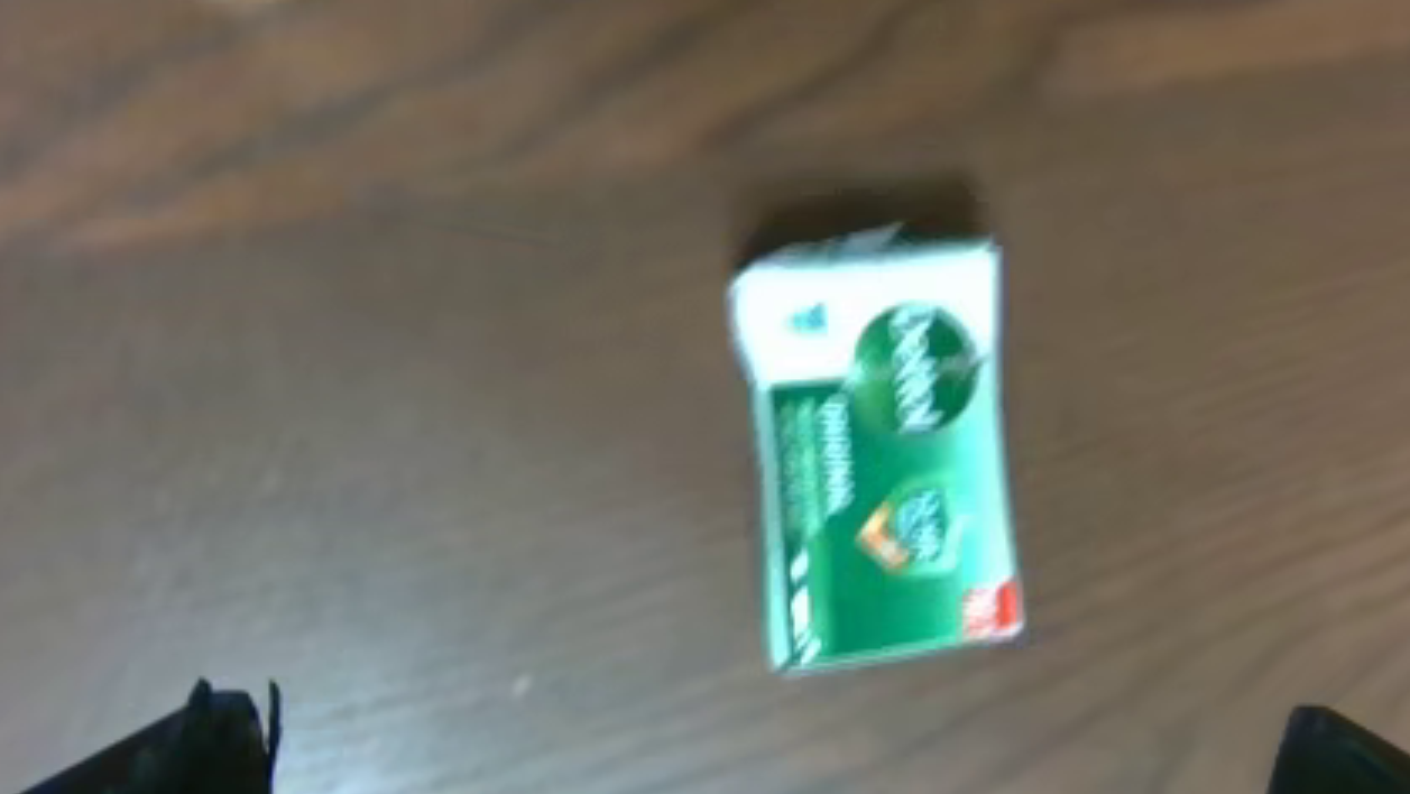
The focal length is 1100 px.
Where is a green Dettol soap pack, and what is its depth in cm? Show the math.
Pixel: (859, 311)
Edges: (859, 235), (905, 653)
Span in the image = √((905 − 859)² + (653 − 235)²) = 421 px
True span ≈ 9.0 cm
Distance from the camera = focal length × true span ÷ span in the image = 1100 × 9.0 ÷ 421 = 23.5 cm
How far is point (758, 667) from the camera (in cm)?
25.8
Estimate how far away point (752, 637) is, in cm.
25.7
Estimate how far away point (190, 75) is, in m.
0.231
